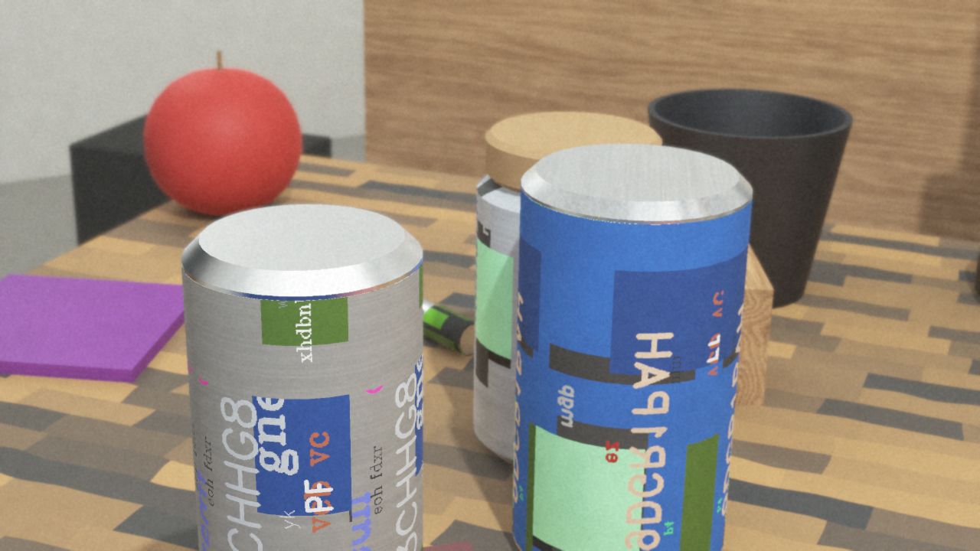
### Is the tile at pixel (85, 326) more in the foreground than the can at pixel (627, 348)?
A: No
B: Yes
A

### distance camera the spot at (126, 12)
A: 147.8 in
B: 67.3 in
A

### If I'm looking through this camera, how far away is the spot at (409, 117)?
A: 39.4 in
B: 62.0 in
A

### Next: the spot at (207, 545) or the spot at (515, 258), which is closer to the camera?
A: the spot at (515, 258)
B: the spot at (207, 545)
B

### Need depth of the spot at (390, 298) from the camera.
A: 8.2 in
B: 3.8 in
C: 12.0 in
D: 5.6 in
C

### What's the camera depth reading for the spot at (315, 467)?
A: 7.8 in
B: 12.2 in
B

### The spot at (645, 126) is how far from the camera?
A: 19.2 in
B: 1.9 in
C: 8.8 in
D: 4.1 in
A

